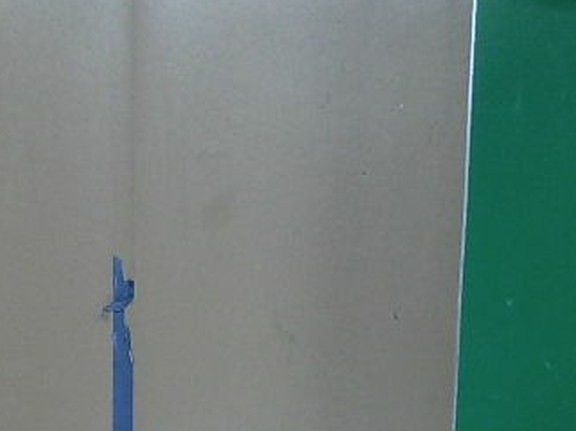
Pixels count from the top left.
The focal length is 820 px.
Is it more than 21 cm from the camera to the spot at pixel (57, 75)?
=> yes
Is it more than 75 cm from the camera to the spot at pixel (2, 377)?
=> no
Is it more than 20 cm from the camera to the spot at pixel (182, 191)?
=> yes
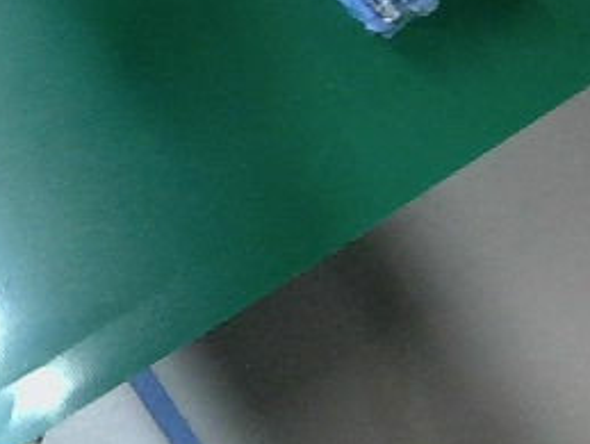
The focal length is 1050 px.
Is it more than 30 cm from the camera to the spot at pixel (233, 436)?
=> yes
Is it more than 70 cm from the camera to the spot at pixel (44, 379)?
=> no
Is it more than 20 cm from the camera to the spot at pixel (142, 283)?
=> yes
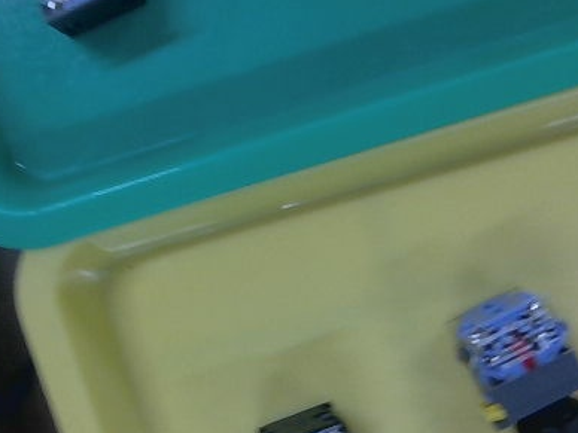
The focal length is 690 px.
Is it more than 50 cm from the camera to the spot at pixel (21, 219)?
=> no
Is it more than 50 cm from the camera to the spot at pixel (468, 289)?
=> no
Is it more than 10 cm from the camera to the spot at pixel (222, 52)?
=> yes
